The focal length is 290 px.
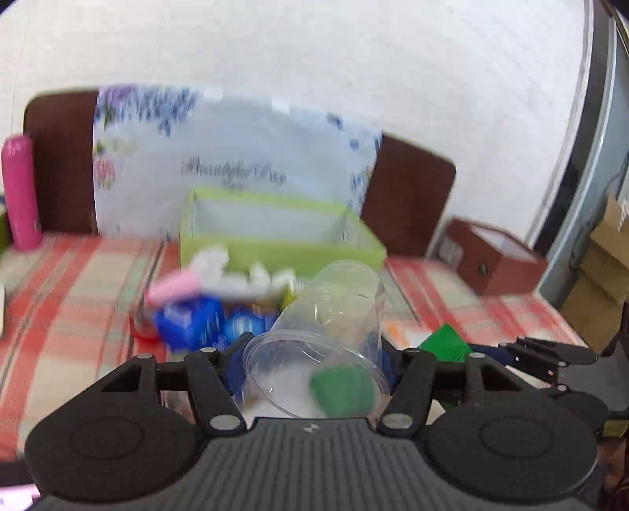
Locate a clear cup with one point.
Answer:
[326,334]

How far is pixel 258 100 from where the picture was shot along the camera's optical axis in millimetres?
386

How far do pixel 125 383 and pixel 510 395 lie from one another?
11.6 cm

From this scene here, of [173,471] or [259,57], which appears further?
[259,57]

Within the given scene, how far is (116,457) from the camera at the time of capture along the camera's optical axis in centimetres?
4.0

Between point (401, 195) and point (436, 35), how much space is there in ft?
1.134

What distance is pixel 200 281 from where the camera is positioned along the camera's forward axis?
0.264 m

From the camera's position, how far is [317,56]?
0.383m

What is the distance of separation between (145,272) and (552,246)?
1.287 m

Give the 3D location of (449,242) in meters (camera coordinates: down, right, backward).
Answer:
(-0.055, 0.329, -0.635)

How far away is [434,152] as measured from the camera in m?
0.529

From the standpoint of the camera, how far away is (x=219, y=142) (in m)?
0.401

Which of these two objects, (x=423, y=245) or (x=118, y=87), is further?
(x=423, y=245)

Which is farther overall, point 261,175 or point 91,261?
point 261,175

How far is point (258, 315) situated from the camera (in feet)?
0.994

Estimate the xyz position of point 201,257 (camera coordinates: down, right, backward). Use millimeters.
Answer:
(-8, -106, -269)

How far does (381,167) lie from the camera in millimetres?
500

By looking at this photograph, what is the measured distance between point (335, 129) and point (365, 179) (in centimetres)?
11.0
